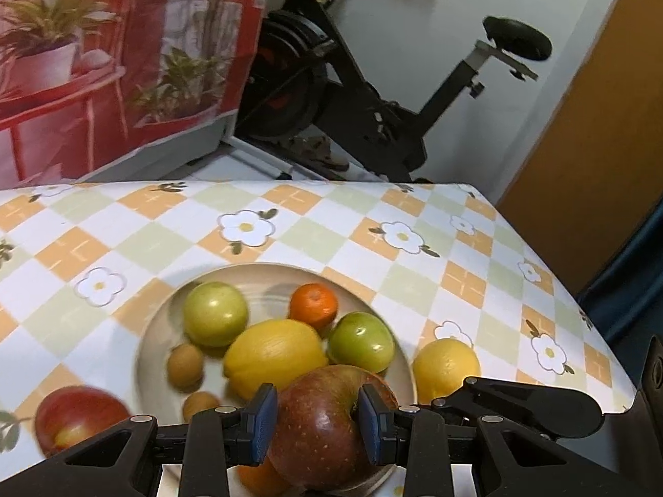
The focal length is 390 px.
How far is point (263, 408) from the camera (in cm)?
12.4
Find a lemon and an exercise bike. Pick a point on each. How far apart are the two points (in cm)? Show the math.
Lemon: pixel (274, 357), depth ≈ 22.8 cm
Exercise bike: pixel (356, 109), depth ≈ 113.1 cm
Offset across the image ≈ 68.1 cm
Depth offset = 113.1 − 22.8 = 90.3 cm
Total distance = √(offset across the image² + depth offset²) = √(68.1² + 90.3²) = 113.1 cm
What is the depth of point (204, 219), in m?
0.371
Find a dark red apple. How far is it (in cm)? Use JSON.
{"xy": [323, 427], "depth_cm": 14.9}
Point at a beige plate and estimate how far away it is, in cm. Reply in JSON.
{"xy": [147, 345], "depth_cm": 24.0}
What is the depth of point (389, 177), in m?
1.262
